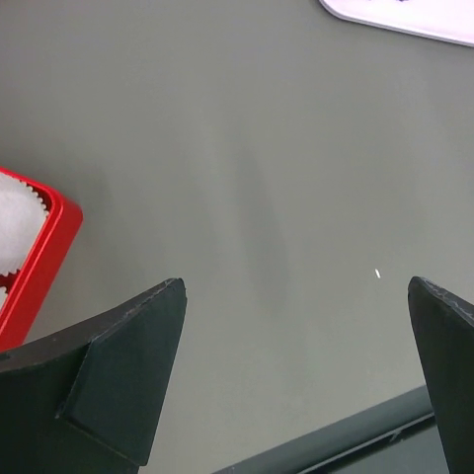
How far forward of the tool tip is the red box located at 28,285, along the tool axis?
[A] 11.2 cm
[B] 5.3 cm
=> [B] 5.3 cm
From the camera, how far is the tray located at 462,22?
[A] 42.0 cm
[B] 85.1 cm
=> [A] 42.0 cm
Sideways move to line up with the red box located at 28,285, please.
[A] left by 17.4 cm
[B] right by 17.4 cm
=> [A] left by 17.4 cm
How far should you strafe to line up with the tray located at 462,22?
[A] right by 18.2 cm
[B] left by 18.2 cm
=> [A] right by 18.2 cm
